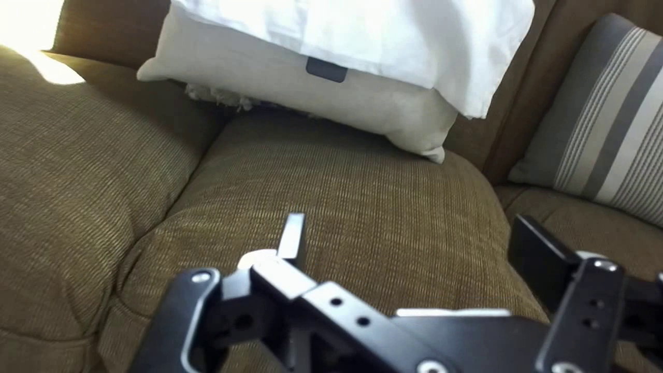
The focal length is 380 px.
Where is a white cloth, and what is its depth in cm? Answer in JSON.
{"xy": [373, 31], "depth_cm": 43.3}
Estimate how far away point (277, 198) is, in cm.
47.7
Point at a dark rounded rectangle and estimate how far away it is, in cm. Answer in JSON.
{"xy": [327, 70], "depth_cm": 42.6}
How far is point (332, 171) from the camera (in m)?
0.531
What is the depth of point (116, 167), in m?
0.475
